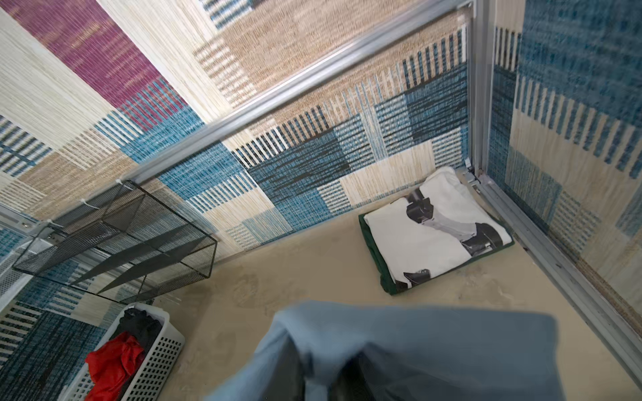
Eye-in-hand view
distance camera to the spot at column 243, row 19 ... 39.3 cm
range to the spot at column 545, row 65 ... 33.1 cm
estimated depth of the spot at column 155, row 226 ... 70.5 cm
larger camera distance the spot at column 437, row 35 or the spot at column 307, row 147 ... the spot at column 307, row 147
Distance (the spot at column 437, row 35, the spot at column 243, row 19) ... 36.4 cm
